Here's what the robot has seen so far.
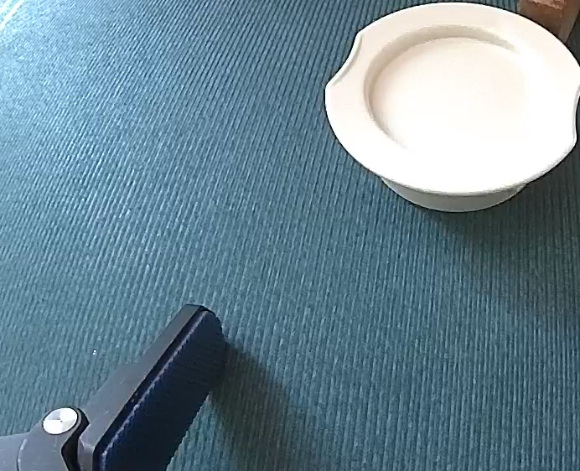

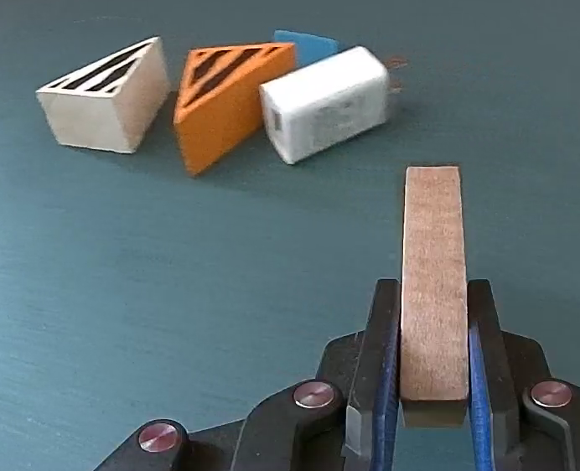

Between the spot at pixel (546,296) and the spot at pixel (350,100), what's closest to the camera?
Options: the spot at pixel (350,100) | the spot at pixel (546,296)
the spot at pixel (546,296)
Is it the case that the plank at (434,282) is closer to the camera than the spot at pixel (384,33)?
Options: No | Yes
Yes
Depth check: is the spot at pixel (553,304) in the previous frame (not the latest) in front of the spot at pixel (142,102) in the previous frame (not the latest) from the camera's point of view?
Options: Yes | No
Yes
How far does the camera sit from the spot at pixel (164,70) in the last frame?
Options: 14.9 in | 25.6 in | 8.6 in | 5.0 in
8.6 in
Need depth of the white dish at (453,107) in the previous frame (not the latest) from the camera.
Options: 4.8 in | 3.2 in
4.8 in
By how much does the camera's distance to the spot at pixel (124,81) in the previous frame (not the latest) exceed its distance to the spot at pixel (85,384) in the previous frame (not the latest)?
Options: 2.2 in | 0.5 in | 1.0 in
2.2 in
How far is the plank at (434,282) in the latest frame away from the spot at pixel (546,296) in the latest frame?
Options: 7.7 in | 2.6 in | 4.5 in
2.6 in
